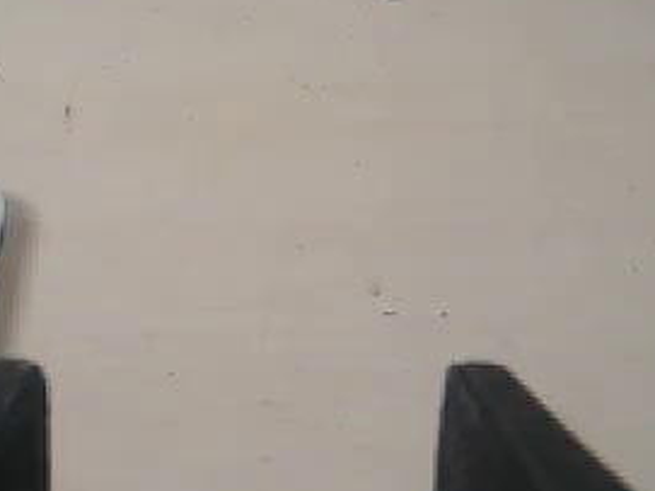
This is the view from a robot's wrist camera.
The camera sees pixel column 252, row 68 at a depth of 21.7in.
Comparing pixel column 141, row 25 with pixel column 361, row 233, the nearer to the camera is pixel column 361, row 233.
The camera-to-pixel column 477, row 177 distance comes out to 18.7in.
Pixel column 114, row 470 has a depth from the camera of 14.0in.
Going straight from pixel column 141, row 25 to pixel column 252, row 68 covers 3.0in.
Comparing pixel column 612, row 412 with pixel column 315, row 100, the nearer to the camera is pixel column 612, row 412.
